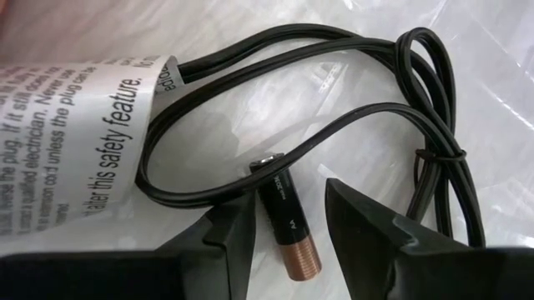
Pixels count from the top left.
To reach the printed paper label seen at (x=75, y=133), how far do I go left or right, up or down, forward or back in millimeters?

55 left, 37 up and 36 back

